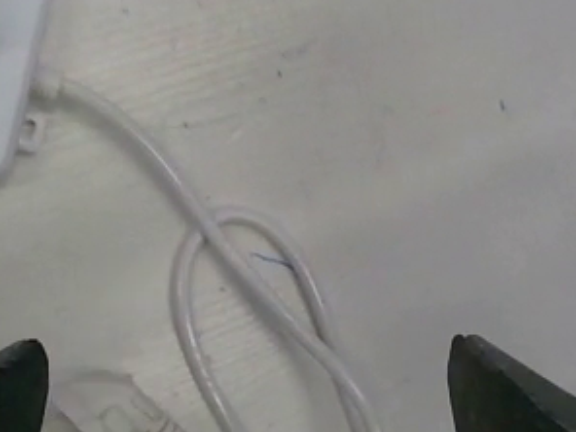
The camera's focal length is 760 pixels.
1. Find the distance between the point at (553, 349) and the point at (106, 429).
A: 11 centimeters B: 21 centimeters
B
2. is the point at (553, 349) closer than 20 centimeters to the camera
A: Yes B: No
B
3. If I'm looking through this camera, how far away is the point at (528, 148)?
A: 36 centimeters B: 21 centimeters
A
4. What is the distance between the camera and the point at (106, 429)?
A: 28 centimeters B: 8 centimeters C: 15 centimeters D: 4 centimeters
A
